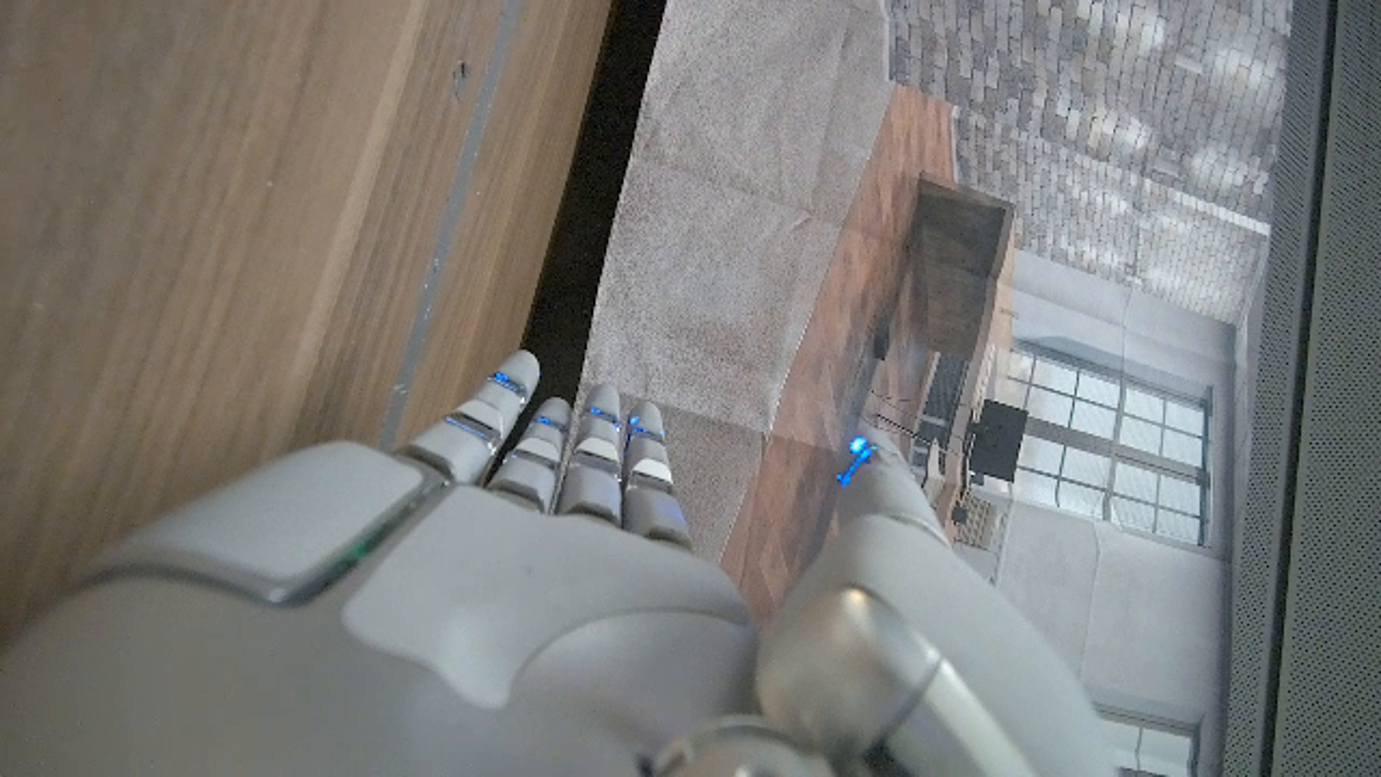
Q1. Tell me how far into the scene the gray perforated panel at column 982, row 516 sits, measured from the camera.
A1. 51.5 cm

